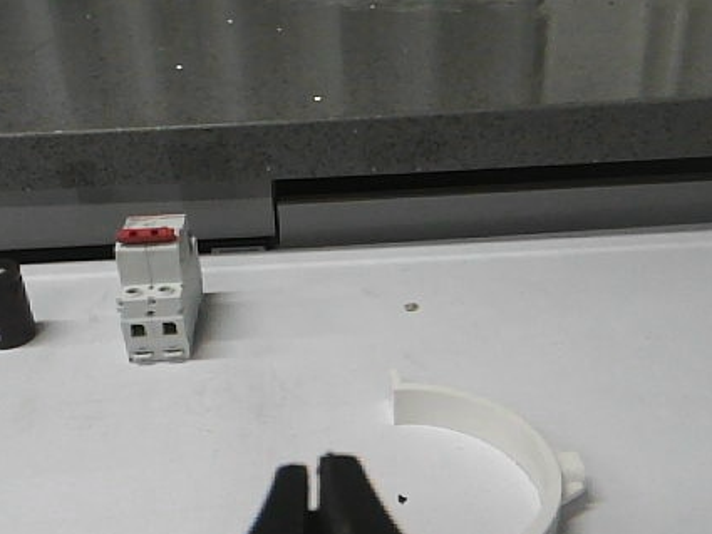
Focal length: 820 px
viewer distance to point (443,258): 56.9 centimetres
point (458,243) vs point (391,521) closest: point (391,521)
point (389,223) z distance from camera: 59.8 centimetres
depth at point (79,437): 40.5 centimetres
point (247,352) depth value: 47.1 centimetres
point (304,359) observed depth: 46.4 centimetres
